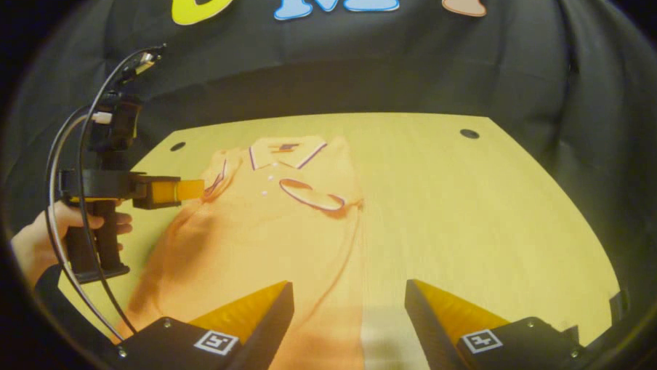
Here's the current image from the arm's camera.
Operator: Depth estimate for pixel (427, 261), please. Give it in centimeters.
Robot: 25.6 cm
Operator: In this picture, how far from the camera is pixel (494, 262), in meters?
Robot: 0.233 m
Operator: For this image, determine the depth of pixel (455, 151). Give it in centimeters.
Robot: 44.0 cm
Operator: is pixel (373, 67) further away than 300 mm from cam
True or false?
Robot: true
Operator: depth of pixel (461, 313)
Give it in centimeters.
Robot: 8.6 cm
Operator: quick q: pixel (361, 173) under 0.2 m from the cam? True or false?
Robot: false
